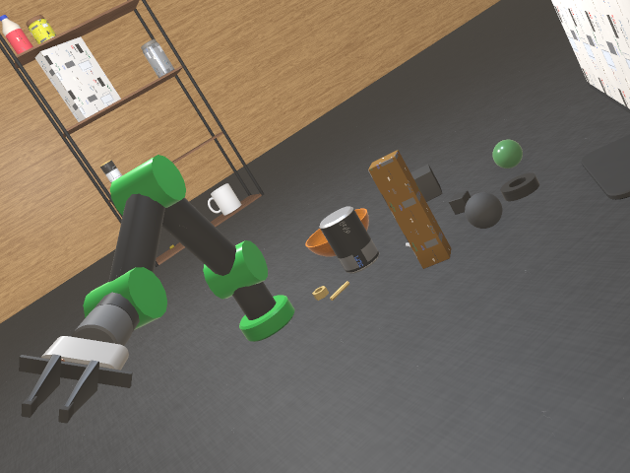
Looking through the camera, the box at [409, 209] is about 96.5 centimeters away.
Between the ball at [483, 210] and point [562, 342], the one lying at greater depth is the ball at [483, 210].
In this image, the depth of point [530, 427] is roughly 55.3 centimeters.
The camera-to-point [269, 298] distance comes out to 112.0 centimeters.
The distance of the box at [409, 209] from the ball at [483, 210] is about 12.0 centimeters.
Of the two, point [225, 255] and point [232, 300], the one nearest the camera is point [225, 255].
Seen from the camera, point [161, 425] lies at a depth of 100.8 centimeters.
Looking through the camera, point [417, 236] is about 98.0 centimeters away.
